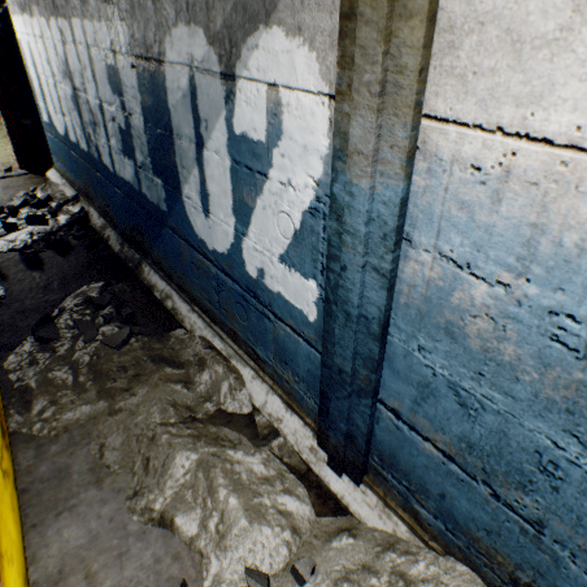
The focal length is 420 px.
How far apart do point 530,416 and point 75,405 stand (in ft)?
6.89

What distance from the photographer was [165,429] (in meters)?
2.07

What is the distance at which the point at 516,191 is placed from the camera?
85 cm

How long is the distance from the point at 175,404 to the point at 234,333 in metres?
0.47

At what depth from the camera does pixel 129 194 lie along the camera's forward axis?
2.99 metres

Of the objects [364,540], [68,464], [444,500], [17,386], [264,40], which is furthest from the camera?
[17,386]

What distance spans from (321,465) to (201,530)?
55cm

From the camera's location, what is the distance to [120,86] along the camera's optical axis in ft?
7.83

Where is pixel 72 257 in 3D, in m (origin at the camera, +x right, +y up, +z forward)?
(-1.86, 0.32, 3.51)

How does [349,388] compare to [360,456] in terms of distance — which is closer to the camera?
[349,388]

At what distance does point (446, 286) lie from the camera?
1.09 m

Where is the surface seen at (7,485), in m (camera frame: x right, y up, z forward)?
(-1.21, -0.80, 1.87)

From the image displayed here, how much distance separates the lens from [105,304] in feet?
9.38

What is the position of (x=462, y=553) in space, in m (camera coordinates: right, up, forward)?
(0.57, -0.86, 1.48)

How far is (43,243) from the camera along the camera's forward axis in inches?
144

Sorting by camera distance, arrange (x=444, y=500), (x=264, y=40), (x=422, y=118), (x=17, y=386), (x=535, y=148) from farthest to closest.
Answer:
(x=17, y=386), (x=444, y=500), (x=264, y=40), (x=422, y=118), (x=535, y=148)

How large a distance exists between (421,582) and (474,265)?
1.15 metres

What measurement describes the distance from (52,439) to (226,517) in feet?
3.30

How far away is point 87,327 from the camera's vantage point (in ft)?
8.89

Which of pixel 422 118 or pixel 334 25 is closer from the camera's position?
pixel 422 118

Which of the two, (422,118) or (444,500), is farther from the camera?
(444,500)

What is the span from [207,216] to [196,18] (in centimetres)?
88

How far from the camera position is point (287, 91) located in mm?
1279
